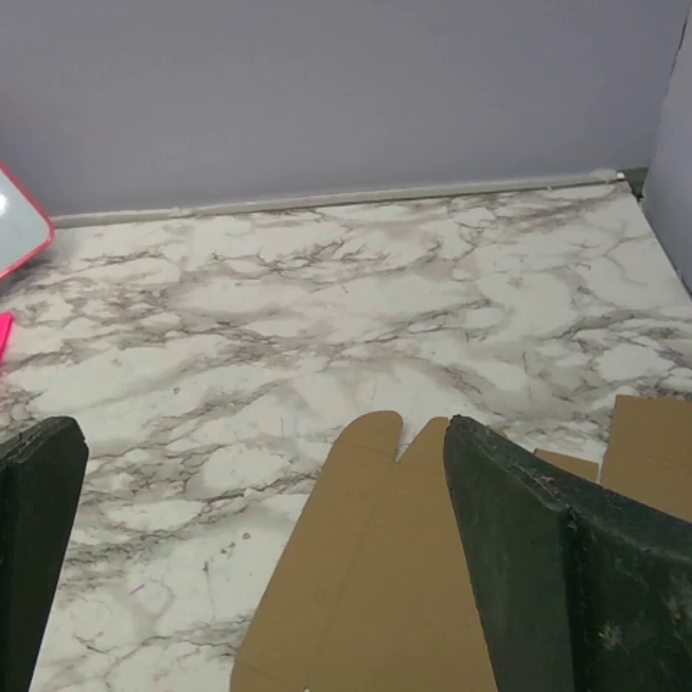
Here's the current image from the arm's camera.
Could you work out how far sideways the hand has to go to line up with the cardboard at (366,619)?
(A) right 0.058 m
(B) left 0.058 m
(A) right 0.058 m
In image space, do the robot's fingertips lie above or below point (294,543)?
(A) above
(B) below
(A) above
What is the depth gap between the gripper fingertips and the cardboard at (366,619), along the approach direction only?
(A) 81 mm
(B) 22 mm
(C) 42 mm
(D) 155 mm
(C) 42 mm
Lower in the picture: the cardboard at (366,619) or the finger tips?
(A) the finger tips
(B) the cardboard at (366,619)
(B) the cardboard at (366,619)
